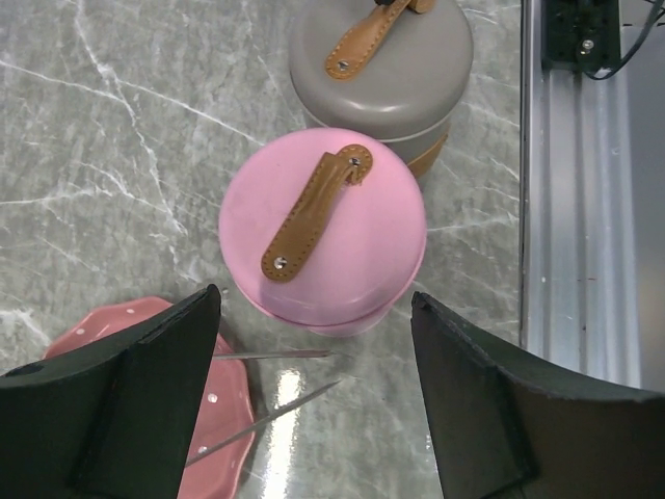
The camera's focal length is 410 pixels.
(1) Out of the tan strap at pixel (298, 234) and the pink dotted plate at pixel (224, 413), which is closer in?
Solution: The tan strap.
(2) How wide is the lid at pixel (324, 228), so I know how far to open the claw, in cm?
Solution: 10.3 cm.
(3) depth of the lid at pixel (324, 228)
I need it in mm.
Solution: 199 mm.
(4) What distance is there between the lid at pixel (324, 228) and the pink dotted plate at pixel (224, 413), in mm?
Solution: 210 mm.
